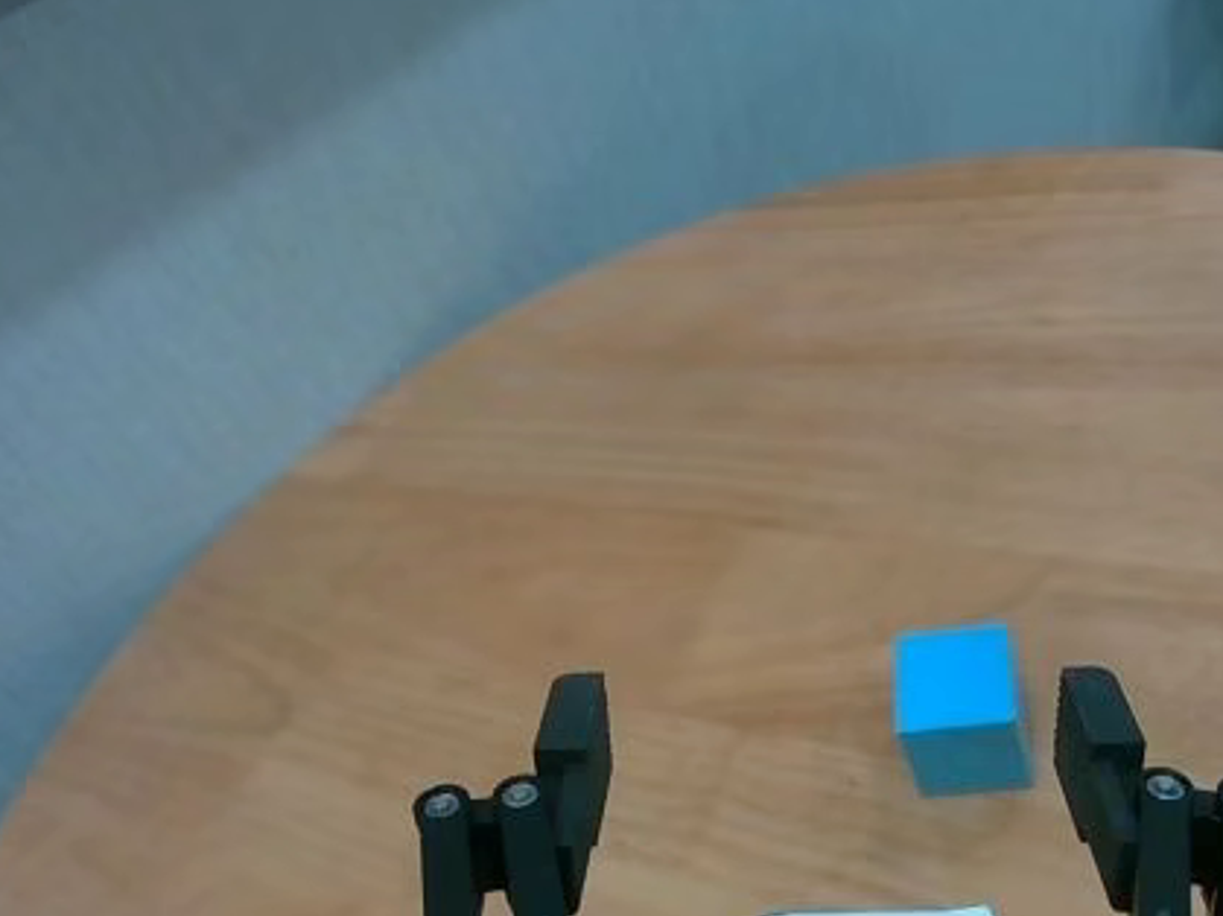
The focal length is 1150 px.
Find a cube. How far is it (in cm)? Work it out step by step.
Location: (958, 707)
Edges: (950, 631), (967, 790)
Span in pixels = √((967 − 950)² + (790 − 631)²) = 160 px
Real span ≈ 4.1 cm
Depth = focal length × real span ÷ span in pixels = 1150 × 4.1 ÷ 160 = 29.5 cm
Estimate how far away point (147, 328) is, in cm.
45.8
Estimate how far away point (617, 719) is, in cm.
35.1
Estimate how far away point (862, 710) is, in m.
0.327
